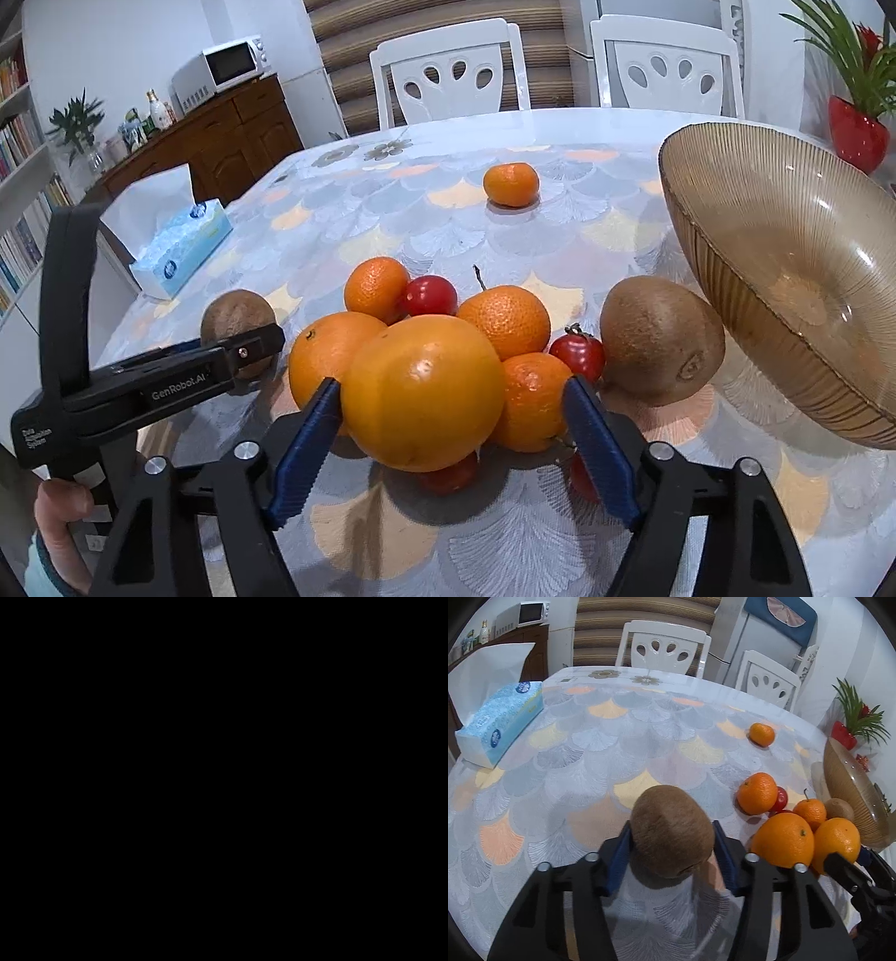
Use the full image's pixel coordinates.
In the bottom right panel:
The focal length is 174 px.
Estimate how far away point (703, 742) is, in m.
0.217
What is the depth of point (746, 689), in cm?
66.8
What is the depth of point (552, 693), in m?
0.229
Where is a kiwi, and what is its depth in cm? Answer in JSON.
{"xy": [670, 832], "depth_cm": 8.2}
